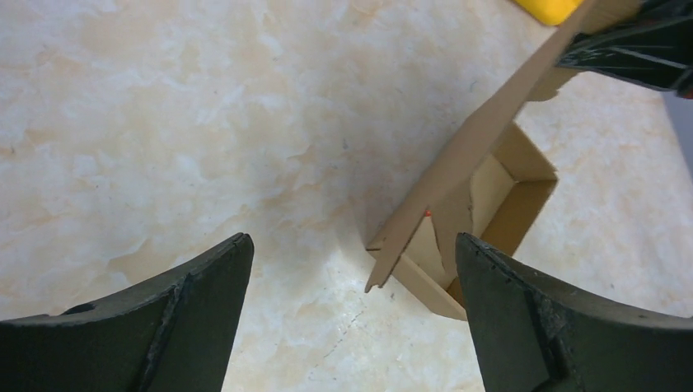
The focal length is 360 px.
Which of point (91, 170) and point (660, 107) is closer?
point (91, 170)

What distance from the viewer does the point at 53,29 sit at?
258 millimetres

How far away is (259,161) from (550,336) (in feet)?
0.842

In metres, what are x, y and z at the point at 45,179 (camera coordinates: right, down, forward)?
(-0.200, -0.011, 0.238)

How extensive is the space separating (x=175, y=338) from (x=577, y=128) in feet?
1.775

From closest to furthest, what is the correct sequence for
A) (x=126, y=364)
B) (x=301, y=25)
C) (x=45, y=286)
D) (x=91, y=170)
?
(x=126, y=364) < (x=45, y=286) < (x=91, y=170) < (x=301, y=25)

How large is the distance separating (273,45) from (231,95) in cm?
6.4

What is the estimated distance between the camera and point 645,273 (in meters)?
0.469

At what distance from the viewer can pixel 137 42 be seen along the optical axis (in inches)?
10.94

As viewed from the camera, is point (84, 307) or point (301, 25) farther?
point (301, 25)

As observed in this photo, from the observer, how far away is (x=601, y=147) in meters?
0.487

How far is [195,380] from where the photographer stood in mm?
98

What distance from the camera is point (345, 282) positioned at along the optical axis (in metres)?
0.304

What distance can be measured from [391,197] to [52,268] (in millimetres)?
261

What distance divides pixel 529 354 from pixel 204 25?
32.9 cm

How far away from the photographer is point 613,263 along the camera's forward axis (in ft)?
1.466

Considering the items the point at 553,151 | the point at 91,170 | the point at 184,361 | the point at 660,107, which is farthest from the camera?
the point at 660,107

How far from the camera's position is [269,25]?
32.6cm

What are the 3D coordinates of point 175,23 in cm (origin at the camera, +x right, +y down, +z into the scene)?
(-14.0, -14.2, 29.3)

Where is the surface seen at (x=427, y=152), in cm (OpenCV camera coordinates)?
(8.3, -4.5, 36.6)

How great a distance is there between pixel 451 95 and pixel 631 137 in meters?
0.337

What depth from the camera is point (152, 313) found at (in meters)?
0.077

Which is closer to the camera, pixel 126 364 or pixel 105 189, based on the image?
pixel 126 364
